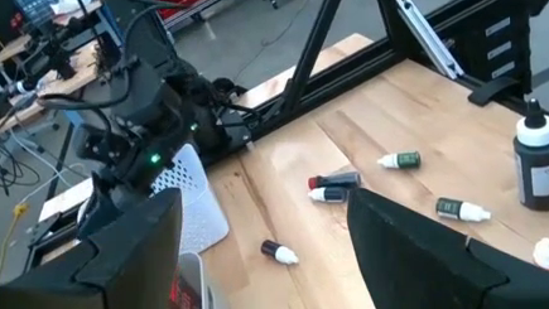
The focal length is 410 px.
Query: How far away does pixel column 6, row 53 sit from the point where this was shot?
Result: The depth is 3.41 m.
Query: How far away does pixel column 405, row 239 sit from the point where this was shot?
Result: The depth is 0.08 m.
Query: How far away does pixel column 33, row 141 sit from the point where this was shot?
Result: The depth is 3.46 m.
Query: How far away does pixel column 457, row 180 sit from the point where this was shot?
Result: The depth is 0.48 m.
